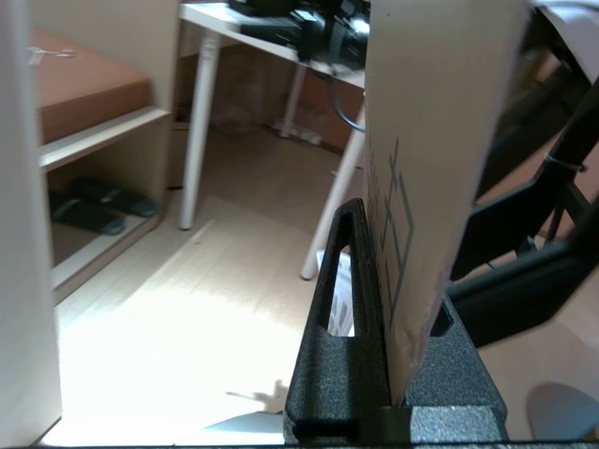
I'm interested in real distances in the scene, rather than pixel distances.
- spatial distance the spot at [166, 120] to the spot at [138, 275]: 0.47 m
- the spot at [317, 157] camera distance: 2.19 m
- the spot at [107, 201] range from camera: 1.33 m
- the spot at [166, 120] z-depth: 1.23 m
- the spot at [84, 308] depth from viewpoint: 1.10 m
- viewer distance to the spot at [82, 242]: 1.20 m
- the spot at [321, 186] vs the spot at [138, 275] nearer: the spot at [138, 275]
